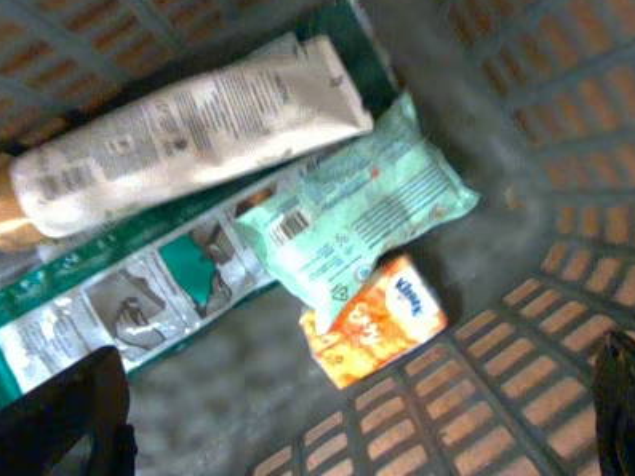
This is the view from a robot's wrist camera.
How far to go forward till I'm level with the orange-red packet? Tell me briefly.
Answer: 17 cm.
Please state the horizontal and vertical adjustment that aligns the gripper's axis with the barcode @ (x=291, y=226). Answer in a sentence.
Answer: The gripper should go 3 cm left and 7 cm down.
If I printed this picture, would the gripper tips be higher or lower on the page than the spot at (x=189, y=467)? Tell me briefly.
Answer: In the picture, the gripper tips appear higher than the spot at (x=189, y=467).
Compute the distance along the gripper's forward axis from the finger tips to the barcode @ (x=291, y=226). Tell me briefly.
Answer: Around 18 cm to go.
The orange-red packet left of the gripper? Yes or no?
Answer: no
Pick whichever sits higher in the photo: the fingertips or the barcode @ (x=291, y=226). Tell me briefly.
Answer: In the photo, the barcode @ (x=291, y=226) appears higher than the fingertips.
